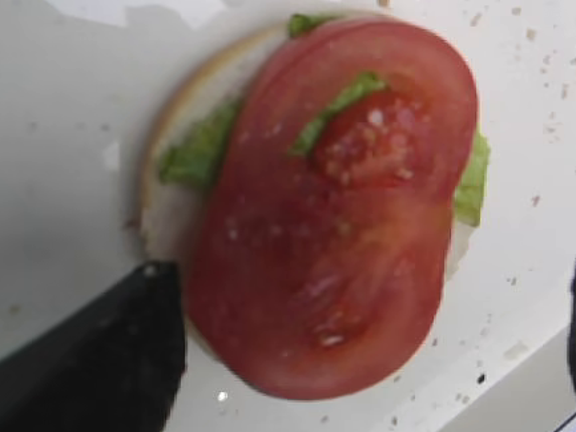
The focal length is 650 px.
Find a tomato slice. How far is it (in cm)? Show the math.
Location: (339, 206)
Endpoints: (291, 399), (369, 17)
Apparent span = √((369 - 291)² + (399 - 17)²) = 390 px
True span ≈ 9.0 cm
Distance = focal length · true span / apparent span = 650 · 9.0 / 390 = 15.0 cm
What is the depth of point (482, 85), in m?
0.194
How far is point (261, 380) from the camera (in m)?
0.148
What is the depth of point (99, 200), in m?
0.144
